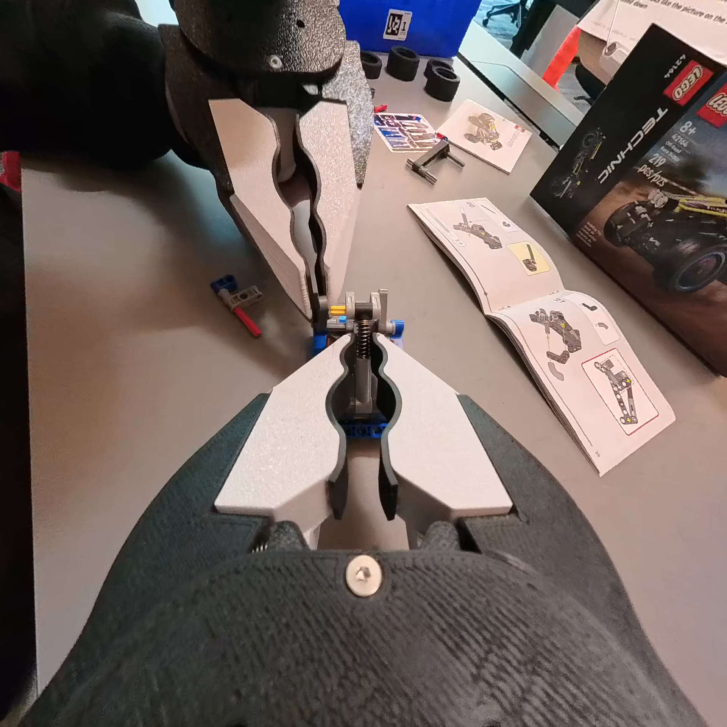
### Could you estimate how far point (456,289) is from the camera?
10.0 inches.

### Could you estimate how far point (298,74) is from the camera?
5.5 inches.

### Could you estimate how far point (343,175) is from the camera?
5.8 inches.

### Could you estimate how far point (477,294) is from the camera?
9.8 inches.

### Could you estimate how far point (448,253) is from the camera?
10.4 inches.

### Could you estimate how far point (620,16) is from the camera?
12.9 inches.

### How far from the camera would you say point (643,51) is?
9.4 inches.

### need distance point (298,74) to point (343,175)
1.8 inches.

